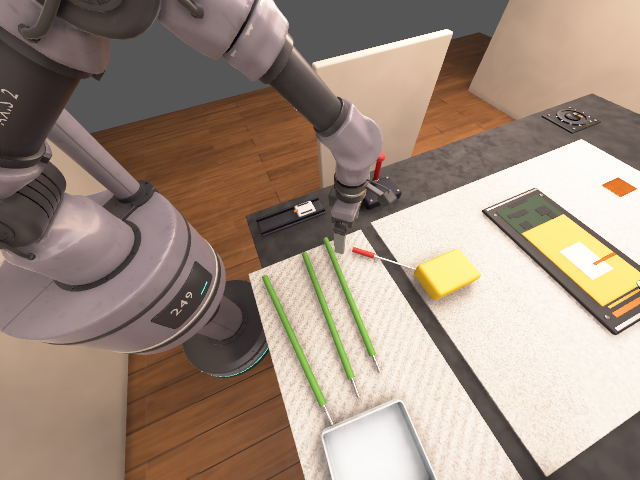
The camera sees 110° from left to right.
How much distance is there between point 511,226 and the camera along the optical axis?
661mm

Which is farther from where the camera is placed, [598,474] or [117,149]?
[117,149]

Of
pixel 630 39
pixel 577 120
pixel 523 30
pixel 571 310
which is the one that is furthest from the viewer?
pixel 523 30

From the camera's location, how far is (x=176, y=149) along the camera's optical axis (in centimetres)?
217.1

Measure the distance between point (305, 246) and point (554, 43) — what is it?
2.590m

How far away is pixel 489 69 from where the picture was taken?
2.180 meters

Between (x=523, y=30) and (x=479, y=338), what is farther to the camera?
(x=523, y=30)

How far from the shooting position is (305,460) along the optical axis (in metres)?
0.428

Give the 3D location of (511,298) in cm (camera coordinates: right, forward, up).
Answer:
(48.1, 56.5, -14.7)

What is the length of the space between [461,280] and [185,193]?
6.584ft

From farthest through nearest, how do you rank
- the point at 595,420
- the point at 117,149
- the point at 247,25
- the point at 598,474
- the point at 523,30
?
the point at 117,149 > the point at 523,30 > the point at 595,420 > the point at 598,474 > the point at 247,25

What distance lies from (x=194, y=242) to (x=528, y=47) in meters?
2.897

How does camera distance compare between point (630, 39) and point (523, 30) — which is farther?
point (523, 30)

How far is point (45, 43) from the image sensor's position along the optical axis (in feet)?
0.587

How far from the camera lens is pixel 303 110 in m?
0.294

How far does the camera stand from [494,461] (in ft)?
1.358

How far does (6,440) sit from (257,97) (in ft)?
9.783

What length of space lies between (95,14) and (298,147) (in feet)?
6.678

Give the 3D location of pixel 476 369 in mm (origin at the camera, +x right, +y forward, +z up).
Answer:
(341, 490, -282)

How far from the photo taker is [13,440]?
695 millimetres

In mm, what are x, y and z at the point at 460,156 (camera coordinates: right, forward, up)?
(536, 859, 319)

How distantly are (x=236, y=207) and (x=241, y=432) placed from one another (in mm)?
1366

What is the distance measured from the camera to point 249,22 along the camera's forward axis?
204 mm
